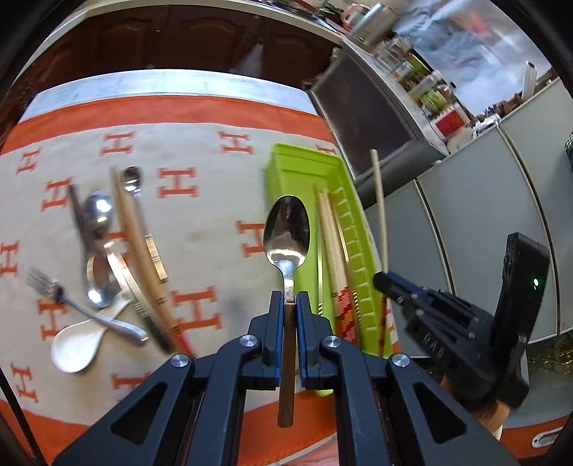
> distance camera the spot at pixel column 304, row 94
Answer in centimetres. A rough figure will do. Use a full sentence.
The range from the camera to the spot at pixel column 304, row 94 is 44 centimeters.
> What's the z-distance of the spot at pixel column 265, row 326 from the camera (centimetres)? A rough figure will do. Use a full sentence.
The z-distance from the camera to the spot at pixel column 265, row 326 is 9 centimeters.
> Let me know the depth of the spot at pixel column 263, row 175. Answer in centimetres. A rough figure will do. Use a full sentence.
As far as I can tell, the spot at pixel column 263, row 175 is 29 centimeters from the camera.
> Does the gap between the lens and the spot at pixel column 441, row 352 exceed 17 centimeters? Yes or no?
No
